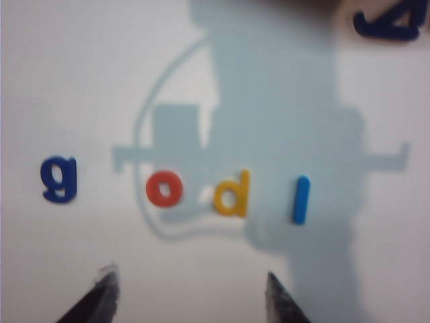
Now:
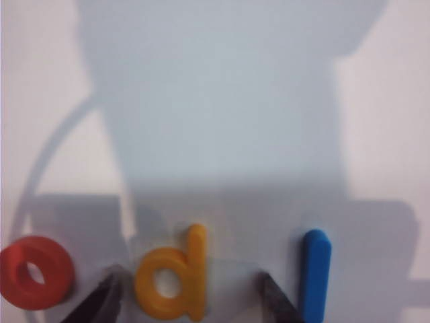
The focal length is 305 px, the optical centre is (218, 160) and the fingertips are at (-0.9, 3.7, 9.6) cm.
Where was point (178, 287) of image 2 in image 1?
[234, 201]
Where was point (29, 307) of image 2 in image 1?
[161, 205]
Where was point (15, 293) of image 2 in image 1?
[155, 198]
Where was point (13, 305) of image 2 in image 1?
[152, 204]
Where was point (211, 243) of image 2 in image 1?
[252, 180]
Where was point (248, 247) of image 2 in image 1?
[269, 183]
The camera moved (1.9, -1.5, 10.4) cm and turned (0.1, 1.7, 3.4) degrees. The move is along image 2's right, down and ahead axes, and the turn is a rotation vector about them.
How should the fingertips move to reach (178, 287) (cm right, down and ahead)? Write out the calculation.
Match in image 1: (234, 201)
Lens distortion: small
With the camera's turn undone = (234, 201) rotated by (-0.1, -1.7, -3.4) degrees = (227, 201)
Shift in y = 201 - 287 = -86 px
Pixels from centre = 201 - 160 = 41 px
Depth = (focal length * move down - pixels from centre * move ahead) / shift = (305 * (-1.5) - 41 * 10.4) / (-86) = (-457.5 - 426.4) / (-86) = -883.9 / (-86) = 10.3 cm
Right of the camera = (x - centre x) * depth / focal length = (178 - 218) * 10.3 / 305 = -1.4 cm
Down from the camera = (y - centre y) * depth / focal length = (287 - 160) * 10.3 / 305 = 4.3 cm
Offset = (right, down, depth) - fingertips = (-1.4, 4.3, 10.3) - (-0.9, 3.7, 9.6) = (-0.5, 0.6, 0.7) cm
Between the fingers? yes
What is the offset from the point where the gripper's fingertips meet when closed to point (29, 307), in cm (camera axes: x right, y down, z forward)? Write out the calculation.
Match in image 1: (161, 205)
Lens distortion: small
With the camera's turn undone = (161, 205) rotated by (-0.1, -1.7, -3.4) degrees = (154, 209)
Shift in x = 154 - 29 = 125 px
Pixels from centre = 154 - 218 = -64 px
Depth = (focal length * move right - pixels from centre * move ahead) / shift = (305 * 1.9 - (-64) * 10.4) / 125 = (579.5 - (-665.6)) / 125 = 1245.1 / 125 = 10.0 cm
Right of the camera = (x - centre x) * depth / focal length = (29 - 218) * 10.0 / 305 = -6.2 cm
Down from the camera = (y - centre y) * depth / focal length = (307 - 160) * 10.0 / 305 = 4.8 cm
Offset = (right, down, depth) - fingertips = (-6.2, 4.8, 10.0) - (-0.9, 3.7, 9.6) = (-5.3, 1.1, 0.4) cm
Between the fingers? no
